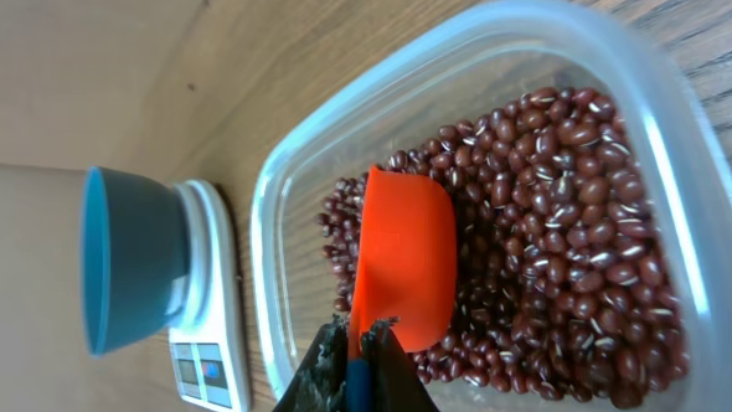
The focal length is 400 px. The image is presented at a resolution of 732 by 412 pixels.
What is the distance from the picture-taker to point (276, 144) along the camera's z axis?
32.2 centimetres

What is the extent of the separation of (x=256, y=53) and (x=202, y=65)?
140 mm

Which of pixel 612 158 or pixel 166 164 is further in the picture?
pixel 166 164

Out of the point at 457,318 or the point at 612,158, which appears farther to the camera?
the point at 457,318

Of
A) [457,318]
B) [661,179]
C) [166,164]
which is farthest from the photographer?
[166,164]

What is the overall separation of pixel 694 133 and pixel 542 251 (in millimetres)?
66

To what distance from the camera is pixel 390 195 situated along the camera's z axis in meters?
0.128

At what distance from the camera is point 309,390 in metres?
0.063

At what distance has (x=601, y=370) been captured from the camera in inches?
4.16

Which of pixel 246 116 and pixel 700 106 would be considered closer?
pixel 700 106

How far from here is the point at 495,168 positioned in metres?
0.134

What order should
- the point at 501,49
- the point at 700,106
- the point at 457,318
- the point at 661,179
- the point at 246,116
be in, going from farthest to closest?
the point at 246,116
the point at 457,318
the point at 700,106
the point at 501,49
the point at 661,179

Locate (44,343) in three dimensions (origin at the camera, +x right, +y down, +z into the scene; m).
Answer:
(-0.739, 0.315, 0.927)

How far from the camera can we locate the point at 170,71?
0.560m

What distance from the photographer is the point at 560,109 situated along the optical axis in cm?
11.3

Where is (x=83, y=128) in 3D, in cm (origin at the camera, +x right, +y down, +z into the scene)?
(-53.4, -14.7, 75.7)

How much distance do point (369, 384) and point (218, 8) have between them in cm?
45.5

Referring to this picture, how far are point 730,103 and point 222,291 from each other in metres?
0.342

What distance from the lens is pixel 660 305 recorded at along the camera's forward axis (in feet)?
0.314

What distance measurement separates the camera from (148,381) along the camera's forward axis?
0.607 metres

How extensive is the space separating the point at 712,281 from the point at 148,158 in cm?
71.0

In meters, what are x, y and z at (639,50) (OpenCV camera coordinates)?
(0.049, -0.028, 0.071)

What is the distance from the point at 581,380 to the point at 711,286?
58 millimetres
